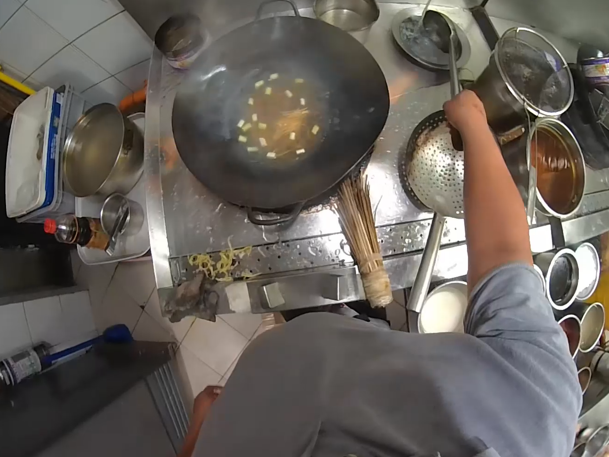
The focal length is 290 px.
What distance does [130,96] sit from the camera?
3.292 ft

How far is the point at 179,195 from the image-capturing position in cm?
70.8

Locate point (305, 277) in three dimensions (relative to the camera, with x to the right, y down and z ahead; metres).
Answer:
(0.003, 0.110, 0.630)

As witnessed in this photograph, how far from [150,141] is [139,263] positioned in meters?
0.975

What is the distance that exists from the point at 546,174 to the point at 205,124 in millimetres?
725

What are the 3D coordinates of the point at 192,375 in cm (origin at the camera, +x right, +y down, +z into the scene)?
(-65.6, 84.8, 139.9)

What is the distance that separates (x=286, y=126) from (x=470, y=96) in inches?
15.32

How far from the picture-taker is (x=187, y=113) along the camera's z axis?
0.536 meters

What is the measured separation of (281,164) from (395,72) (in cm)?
42.1

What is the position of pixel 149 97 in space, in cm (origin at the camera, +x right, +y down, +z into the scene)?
(-46.8, -38.8, 69.6)

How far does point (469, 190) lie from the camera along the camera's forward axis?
0.363 metres

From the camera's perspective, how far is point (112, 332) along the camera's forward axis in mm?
1374

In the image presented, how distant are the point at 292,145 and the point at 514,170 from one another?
0.510 m

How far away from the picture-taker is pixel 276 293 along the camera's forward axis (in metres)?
0.634

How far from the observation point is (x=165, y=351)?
1.323 meters

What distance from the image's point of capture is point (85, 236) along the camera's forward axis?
0.605 m

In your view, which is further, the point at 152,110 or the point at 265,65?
the point at 152,110

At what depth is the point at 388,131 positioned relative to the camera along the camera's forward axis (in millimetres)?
669

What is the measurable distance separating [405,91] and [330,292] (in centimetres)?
55.3
